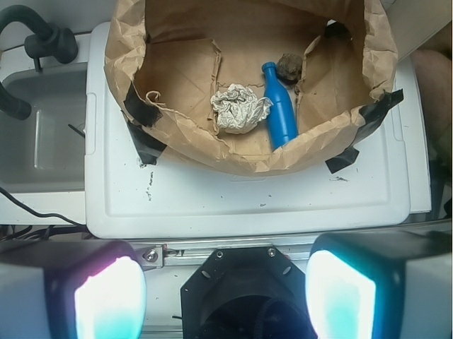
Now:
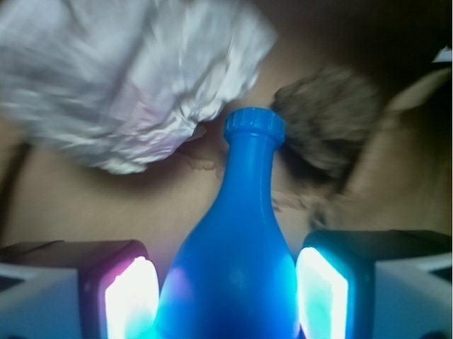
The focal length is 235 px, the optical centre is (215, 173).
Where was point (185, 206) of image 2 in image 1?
[257, 93]
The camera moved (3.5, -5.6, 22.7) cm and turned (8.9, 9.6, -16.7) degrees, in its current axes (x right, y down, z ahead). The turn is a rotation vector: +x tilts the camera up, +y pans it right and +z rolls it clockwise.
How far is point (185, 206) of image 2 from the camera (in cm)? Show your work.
Match in image 1: (257, 93)
Lens distortion: small
Without the rotation = (257, 93) rotated by (-8.9, -9.6, 16.7) degrees = (232, 142)
Shift in y = 142 - 206 = -64 px
Pixels from centre = 142 - 173 = -31 px
Depth = (focal length * move down - pixels from centre * move ahead) / shift = (235 * (-5.6) - (-31) * 22.7) / (-64) = (-1316 - (-703.7)) / (-64) = -612.3 / (-64) = 9.6 cm
